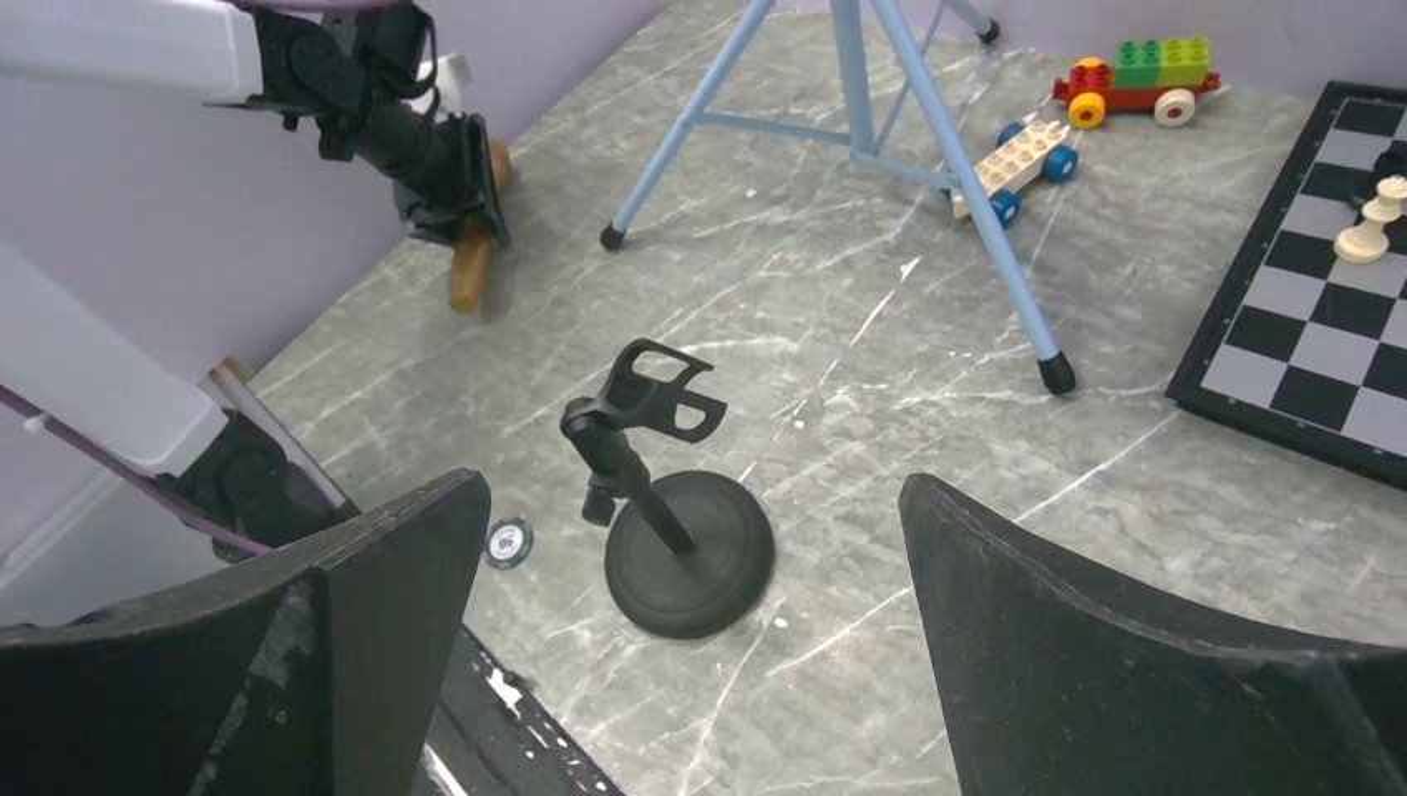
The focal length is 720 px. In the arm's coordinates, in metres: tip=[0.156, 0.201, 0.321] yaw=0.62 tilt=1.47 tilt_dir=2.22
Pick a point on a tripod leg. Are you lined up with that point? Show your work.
Tripod leg: at (1057, 373)
Spot straight below the gripper: (868, 736)
Gap right in the picture ≈ 0.148 m
Gap up in the picture ≈ 0.208 m
Picture right, in the arm's axes = (cos(yaw), sin(yaw)) = (cos(0.62), sin(0.62)) = (0.814, 0.581)
Picture up, in the arm's axes = (-sin(yaw), cos(yaw)) = (-0.581, 0.814)
Move = gap right × picture right + gap up × picture up = 0.148 × (0.814, 0.581) + 0.208 × (-0.581, 0.814) = (0.000, 0.255) m
Goal = tip + move = (0.156, 0.201) + (0.000, 0.255) = (0.156, 0.456) m
Length of the move = √(0.000² + 0.255²) = 0.255 m
Lined up (within 0.02 m)? 0.255 ≥ 0.02, so no
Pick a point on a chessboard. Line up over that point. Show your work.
Chessboard: at (1291, 372)
Spot straight below the gripper: (868, 736)
Gap right in the picture ≈ 0.275 m
Gap up in the picture ≈ 0.184 m
Picture right, in the arm's axes = (cos(yaw), sin(yaw)) = (cos(0.62), sin(0.62)) = (0.814, 0.581)
Picture up, in the arm's axes = (-sin(yaw), cos(yaw)) = (-0.581, 0.814)
Move = gap right × picture right + gap up × picture up = 0.275 × (0.814, 0.581) + 0.184 × (-0.581, 0.814) = (0.117, 0.310) m
Goal = tip + move = (0.156, 0.201) + (0.117, 0.310) = (0.273, 0.511) m
Length of the move = √(0.117² + 0.310²) = 0.331 m
Lined up to begin with (within 0.02 m)? 0.331 ≥ 0.02, so no
